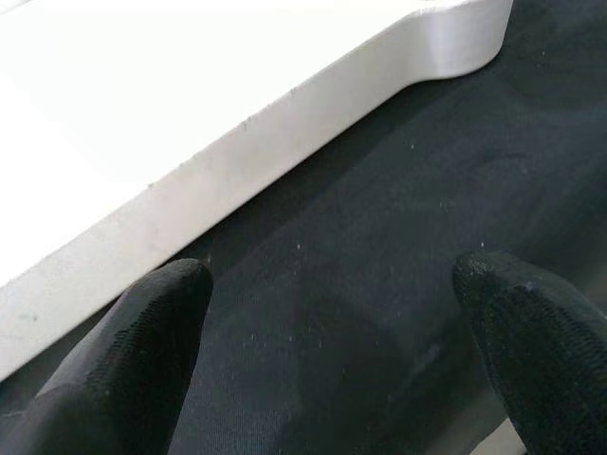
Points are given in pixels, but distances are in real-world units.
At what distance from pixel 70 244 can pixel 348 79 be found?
4.67 inches

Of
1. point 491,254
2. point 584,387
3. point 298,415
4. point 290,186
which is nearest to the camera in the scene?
point 584,387

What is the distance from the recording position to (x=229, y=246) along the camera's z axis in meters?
0.182

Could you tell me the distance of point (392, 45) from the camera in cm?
15.8

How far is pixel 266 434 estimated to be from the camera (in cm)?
13.8

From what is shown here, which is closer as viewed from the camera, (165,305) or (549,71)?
(165,305)

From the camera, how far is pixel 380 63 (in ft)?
0.528

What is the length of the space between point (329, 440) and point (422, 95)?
6.70 inches

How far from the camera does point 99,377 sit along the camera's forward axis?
0.059 metres

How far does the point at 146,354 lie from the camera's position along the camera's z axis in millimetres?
66

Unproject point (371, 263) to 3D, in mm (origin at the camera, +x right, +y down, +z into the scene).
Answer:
(27, 16, 163)

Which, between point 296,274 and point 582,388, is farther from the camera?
point 296,274

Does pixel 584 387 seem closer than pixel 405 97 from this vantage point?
Yes

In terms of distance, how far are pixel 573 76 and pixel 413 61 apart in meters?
0.087

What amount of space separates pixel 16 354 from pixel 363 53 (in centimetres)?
17.7

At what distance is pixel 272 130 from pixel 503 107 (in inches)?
4.70

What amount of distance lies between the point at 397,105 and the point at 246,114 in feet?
0.318

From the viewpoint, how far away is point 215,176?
0.489 ft

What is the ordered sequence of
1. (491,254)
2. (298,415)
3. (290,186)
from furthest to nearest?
1. (290,186)
2. (298,415)
3. (491,254)

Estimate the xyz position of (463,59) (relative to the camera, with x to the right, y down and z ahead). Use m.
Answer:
(0.073, -0.078, 0.180)

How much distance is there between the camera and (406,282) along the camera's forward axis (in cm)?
15.5

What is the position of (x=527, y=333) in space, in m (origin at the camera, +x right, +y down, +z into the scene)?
(0.041, 0.020, 0.072)

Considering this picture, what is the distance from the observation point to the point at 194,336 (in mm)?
90
